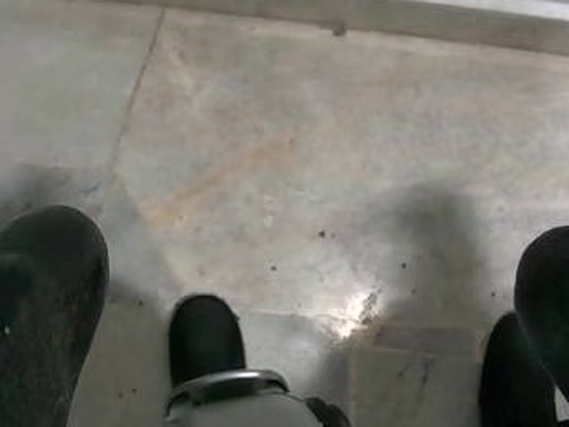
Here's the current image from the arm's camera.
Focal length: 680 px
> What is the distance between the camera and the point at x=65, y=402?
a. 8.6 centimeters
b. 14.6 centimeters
a
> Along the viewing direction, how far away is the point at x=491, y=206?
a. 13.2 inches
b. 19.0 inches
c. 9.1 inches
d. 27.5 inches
d
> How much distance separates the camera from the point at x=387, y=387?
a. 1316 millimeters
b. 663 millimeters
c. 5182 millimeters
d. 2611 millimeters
b
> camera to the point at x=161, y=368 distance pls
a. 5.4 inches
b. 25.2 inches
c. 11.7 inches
b
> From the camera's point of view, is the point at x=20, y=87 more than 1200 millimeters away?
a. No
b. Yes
a
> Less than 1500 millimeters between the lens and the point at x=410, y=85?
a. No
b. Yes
b
